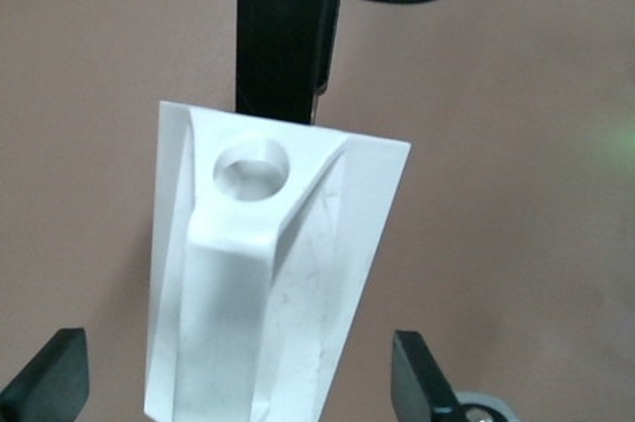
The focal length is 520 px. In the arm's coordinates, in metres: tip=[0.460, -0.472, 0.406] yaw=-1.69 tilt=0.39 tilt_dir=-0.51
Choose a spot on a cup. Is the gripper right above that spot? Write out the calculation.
Cup: at (268, 294)
Where the gripper would land: (234, 357)
Error right in the picture ≈ 0.010 m
Error up in the picture ≈ 0.021 m
Picture right, in the arm's axes = (cos(yaw), sin(yaw)) = (cos(-1.69), sin(-1.69)) = (-0.119, -0.993)
Picture up, in the arm's axes = (-sin(yaw), cos(yaw)) = (0.993, -0.119)
Move = error right · picture right + error up · picture up = 0.010 · (-0.119, -0.993) + 0.021 · (0.993, -0.119) = (0.020, -0.012) m
New position = tip + move = (0.460, -0.472) + (0.020, -0.012) = (0.480, -0.484) m
Length of the move = √(0.020² + (-0.012)²) = 0.023 m
Lined up (within 0.02 m)? 0.023 ≥ 0.02, so no
